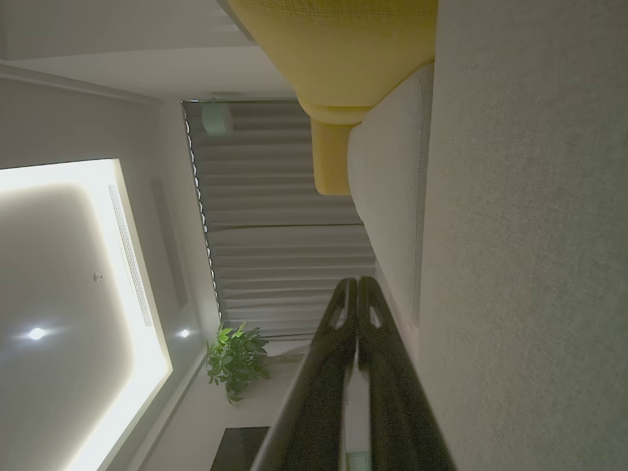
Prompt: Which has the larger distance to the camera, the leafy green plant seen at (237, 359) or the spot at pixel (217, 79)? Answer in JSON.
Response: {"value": "leafy green plant seen at (237, 359)"}

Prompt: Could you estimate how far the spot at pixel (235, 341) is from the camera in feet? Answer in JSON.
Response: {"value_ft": 12.1}

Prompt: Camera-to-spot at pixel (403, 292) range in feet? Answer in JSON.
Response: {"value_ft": 2.3}

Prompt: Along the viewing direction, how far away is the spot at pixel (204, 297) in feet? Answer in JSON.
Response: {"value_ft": 14.3}

